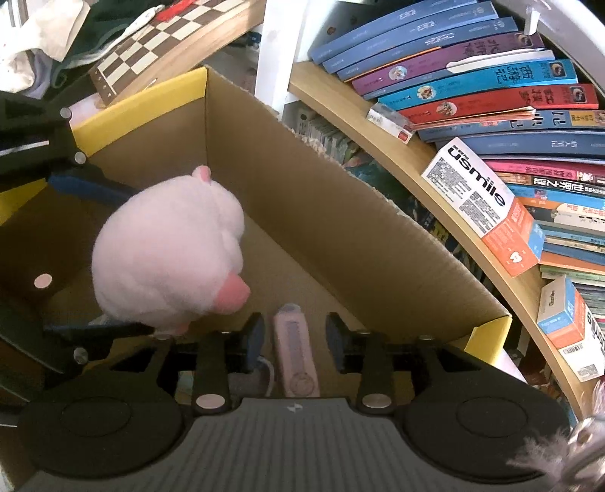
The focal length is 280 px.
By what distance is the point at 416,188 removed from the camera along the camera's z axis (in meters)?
0.254

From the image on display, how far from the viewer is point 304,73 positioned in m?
0.313

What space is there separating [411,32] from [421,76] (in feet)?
0.171

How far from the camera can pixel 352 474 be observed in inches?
1.34

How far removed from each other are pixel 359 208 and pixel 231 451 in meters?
0.124

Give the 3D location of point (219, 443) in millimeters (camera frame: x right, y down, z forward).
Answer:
(-13, 34, 41)

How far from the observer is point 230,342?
9.4cm

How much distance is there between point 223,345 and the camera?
8.8 cm

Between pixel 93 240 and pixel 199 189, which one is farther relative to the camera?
pixel 93 240

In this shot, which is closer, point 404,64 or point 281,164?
point 281,164

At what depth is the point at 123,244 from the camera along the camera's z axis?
0.350 feet

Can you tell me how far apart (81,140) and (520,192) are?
1.227 feet

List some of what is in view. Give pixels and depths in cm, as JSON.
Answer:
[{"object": "pink utility knife", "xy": [295, 355], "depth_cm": 17.7}, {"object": "chessboard", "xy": [151, 45], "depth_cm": 24.5}]

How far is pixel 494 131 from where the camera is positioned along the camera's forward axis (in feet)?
0.685

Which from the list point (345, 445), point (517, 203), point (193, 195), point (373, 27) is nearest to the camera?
point (345, 445)

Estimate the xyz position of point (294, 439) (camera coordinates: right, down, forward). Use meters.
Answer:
(0.000, 0.034, 0.043)

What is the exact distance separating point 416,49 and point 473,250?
21.8 centimetres

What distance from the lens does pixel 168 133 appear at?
176 millimetres
